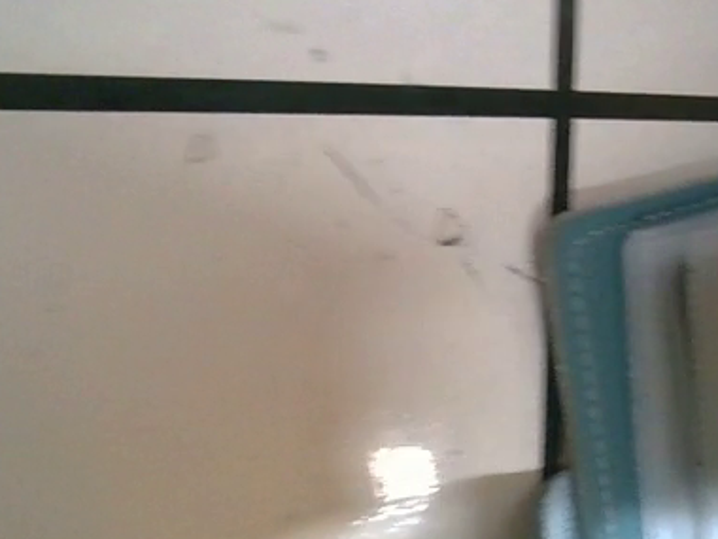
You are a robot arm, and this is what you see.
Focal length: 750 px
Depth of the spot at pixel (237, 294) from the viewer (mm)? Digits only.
98
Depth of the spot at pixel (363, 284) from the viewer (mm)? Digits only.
103
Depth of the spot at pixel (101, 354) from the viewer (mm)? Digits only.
94
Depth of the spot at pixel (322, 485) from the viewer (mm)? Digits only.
105
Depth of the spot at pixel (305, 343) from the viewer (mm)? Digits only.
102
